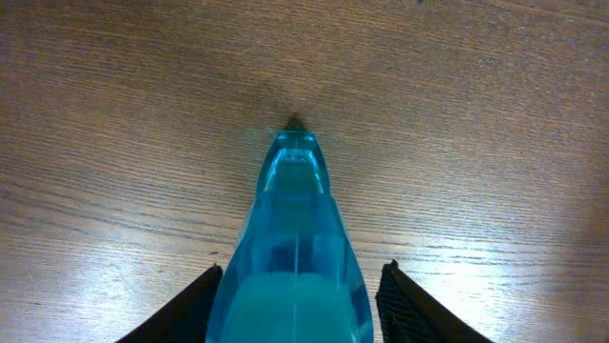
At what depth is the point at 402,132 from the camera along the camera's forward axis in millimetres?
182

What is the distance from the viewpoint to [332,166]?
18.7 centimetres

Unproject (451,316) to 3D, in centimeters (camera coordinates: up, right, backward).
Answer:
(-3.0, 3.0, -6.3)

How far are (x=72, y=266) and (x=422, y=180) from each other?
0.236 m

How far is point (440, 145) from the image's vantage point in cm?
18.4

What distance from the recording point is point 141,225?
0.646 ft

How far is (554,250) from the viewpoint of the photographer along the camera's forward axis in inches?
8.17

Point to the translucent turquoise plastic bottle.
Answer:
(290, 191)

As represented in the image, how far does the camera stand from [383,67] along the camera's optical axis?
0.560 feet

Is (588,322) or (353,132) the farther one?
(588,322)

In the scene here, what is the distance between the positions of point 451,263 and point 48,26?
0.277 m

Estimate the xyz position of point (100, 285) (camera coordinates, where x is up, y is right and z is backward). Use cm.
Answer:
(-7.7, -14.1, -21.0)

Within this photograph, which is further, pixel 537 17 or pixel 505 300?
pixel 505 300

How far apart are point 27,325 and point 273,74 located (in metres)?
0.249

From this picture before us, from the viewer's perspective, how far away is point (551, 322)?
226 millimetres

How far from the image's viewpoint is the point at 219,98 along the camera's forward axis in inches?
6.85

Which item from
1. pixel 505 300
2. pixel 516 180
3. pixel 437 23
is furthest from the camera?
pixel 505 300

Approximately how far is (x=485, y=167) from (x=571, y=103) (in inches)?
2.31
